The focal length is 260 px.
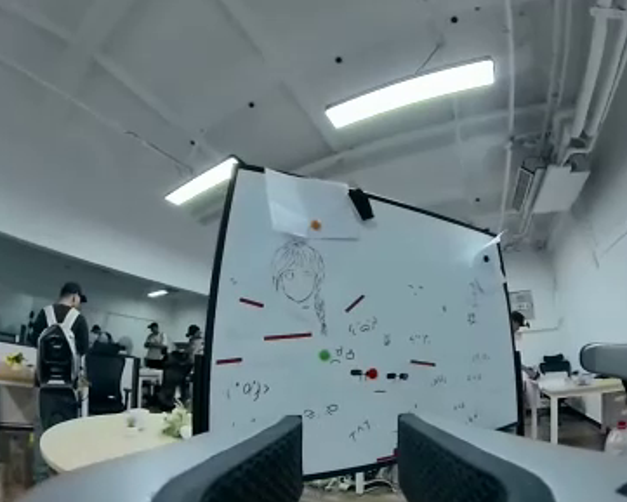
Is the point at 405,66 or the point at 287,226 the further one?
the point at 405,66

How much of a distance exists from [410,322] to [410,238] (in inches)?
12.27

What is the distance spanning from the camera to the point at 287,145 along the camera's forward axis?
10.740ft

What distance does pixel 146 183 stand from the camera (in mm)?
3752

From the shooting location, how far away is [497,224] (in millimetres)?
3959

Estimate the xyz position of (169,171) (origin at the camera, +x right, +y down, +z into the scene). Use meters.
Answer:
(-2.067, -1.173, 3.595)

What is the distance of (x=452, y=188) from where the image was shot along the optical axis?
339.2 cm

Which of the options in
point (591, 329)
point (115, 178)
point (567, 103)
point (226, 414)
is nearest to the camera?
point (226, 414)

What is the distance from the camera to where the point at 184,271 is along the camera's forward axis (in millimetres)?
4398

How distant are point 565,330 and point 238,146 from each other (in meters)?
5.595

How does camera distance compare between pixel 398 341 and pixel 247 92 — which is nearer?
pixel 398 341

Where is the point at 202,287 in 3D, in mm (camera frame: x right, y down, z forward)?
(-1942, 598, 4435)

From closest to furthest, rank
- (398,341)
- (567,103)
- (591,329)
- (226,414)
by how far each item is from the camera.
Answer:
1. (226,414)
2. (398,341)
3. (567,103)
4. (591,329)

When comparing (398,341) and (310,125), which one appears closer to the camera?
(398,341)

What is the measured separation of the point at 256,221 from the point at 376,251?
0.390m

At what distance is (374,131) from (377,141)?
12.6 centimetres

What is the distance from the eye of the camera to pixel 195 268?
14.790ft

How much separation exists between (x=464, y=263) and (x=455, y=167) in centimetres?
263.7

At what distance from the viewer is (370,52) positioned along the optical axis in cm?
212.2

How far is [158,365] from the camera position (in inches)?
141.03

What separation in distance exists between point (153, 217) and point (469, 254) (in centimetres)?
472.8

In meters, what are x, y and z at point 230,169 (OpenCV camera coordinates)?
(-0.807, -0.794, 2.515)

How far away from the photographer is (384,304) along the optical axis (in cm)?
78.5
